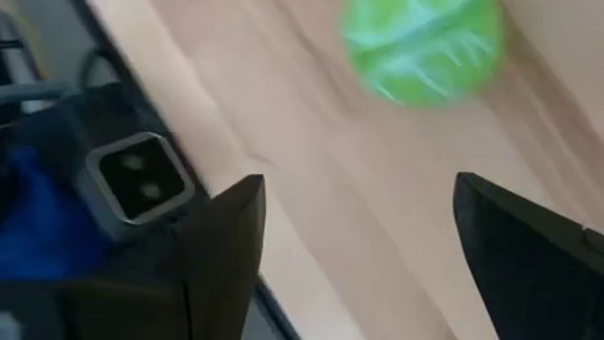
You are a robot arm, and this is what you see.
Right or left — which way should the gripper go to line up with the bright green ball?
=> Right.
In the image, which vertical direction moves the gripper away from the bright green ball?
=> Down.
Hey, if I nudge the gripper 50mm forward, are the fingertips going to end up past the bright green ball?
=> Yes.
